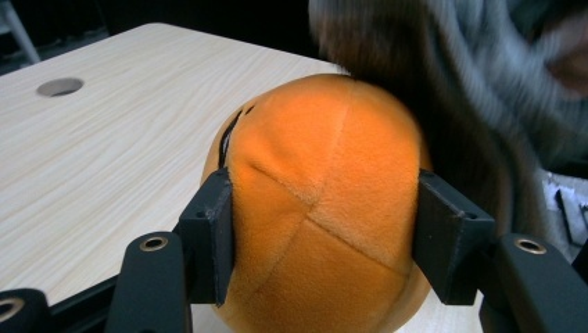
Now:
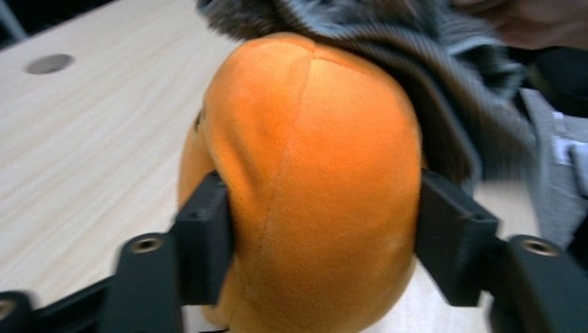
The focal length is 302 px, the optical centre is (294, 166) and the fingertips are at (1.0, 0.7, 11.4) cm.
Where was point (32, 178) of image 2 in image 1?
[33, 200]
